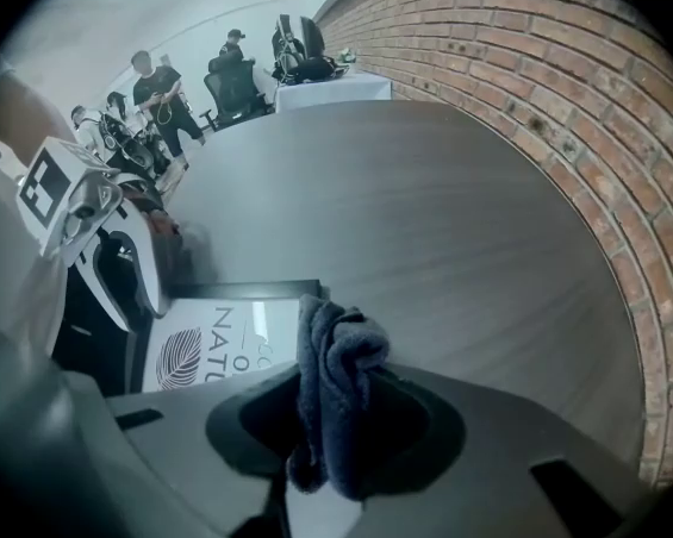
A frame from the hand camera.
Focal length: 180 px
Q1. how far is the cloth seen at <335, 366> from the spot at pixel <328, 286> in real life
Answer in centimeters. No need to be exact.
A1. The distance is about 8 centimeters.

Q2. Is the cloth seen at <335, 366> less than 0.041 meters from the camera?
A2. no

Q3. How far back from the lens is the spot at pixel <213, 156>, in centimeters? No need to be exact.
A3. Its depth is about 32 centimeters.

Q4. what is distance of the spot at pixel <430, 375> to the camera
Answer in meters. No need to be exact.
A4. 0.12 meters, roughly.

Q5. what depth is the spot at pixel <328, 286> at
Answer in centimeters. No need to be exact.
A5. Close to 16 centimeters.

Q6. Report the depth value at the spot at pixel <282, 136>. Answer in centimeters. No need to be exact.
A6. The depth is 32 centimeters.

